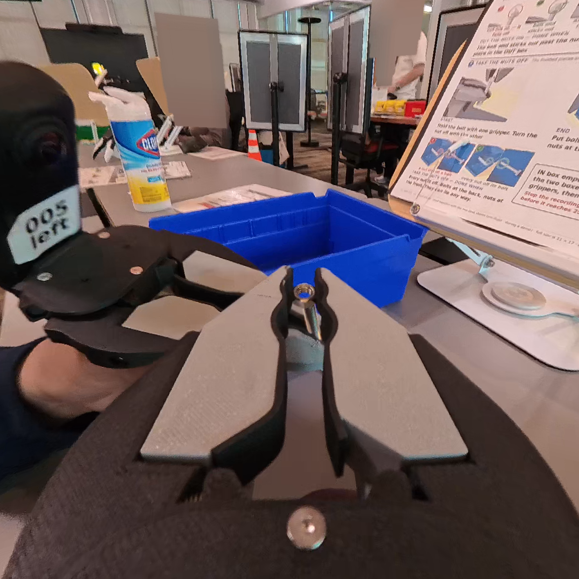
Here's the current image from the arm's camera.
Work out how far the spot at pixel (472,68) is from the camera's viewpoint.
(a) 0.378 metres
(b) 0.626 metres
a
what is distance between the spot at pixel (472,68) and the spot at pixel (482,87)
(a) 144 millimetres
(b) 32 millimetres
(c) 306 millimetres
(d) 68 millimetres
b
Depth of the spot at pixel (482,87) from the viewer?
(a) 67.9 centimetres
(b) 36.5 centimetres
b
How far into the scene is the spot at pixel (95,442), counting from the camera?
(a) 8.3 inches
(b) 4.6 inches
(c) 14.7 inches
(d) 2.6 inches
d
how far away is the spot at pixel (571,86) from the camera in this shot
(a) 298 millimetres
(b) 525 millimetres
a
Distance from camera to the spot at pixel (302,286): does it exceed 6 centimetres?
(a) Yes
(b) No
a
